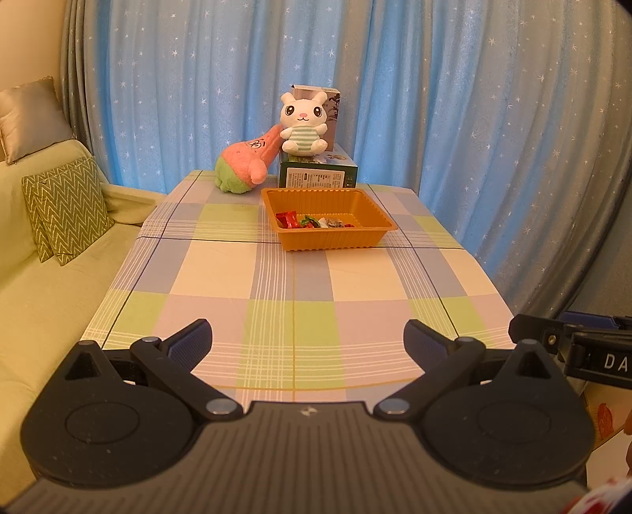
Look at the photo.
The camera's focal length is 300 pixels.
Compared with the orange ribbed tray at (328, 239), the green box at (318, 174) is farther from the lens by one hundred forty-four millimetres.
From the viewpoint of this photo, the pink star plush at (247, 164) is seven hundred eighty-six millimetres away.
Taking depth into account, the point at (415, 239) and the orange ribbed tray at (328, 239) are two hundred sixty-two millimetres apart.
The checked table at (221, 273) appears at a camera distance of five hundred fifty millimetres.
In this photo, of the white rabbit plush at (304, 123) and the point at (156, 233), the more distant one is the white rabbit plush at (304, 123).
The z-distance from the camera to the point at (415, 239) is seven hundred thirty-two millimetres.
Along the camera's viewing axis, the point at (156, 25) is eight hundred seventy-seven millimetres out.
The point at (254, 371) lies at roughly three hundred eighty-six millimetres from the camera.
